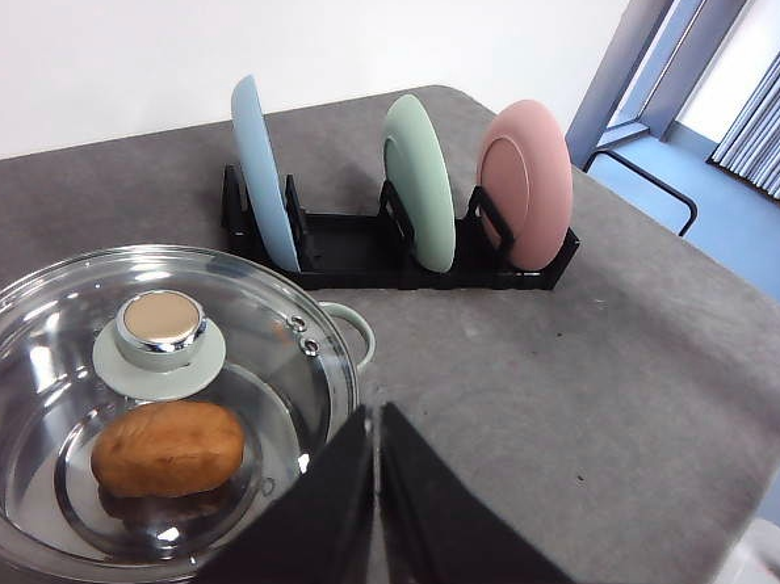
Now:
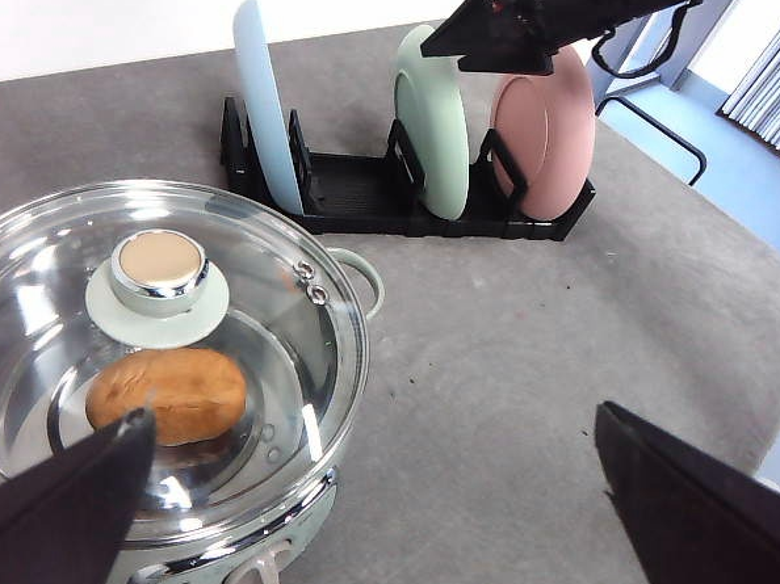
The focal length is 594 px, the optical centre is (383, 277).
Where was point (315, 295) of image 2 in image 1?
[308, 347]
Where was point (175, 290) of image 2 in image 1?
[175, 345]
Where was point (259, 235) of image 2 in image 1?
[254, 292]
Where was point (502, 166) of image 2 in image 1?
[489, 220]
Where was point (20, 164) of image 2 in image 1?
[32, 234]
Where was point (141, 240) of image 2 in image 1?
[144, 300]
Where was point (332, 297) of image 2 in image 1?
[324, 349]
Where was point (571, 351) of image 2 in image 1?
[564, 396]
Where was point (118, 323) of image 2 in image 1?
[123, 378]
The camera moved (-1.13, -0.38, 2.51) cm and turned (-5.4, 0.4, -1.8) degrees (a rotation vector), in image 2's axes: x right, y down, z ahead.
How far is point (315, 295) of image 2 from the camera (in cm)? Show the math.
Match in image 1: (308, 347)
Lens distortion: small
Without the rotation = (308, 347) rotated by (5.4, -0.4, 1.8) degrees = (303, 288)
Shift in x = 303 - 315 = -12 px
Pixels from centre = 303 - 383 = -80 px
Depth = (focal length × move right - pixels from centre × move ahead) / shift = (594 × (-1.13) - (-80) × 2.51) / (-12) = (-671.22 - (-200.8)) / (-12) = -470.42 / (-12) = 39.2 cm
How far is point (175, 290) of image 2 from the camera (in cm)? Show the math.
Match in image 1: (175, 345)
Lens distortion: small
Without the rotation = (175, 345) rotated by (5.4, -0.4, 1.8) degrees = (170, 282)
Shift in y = 282 - 290 = -8 px, too small to triangulate
Estimated depth ≈ 29.6 cm
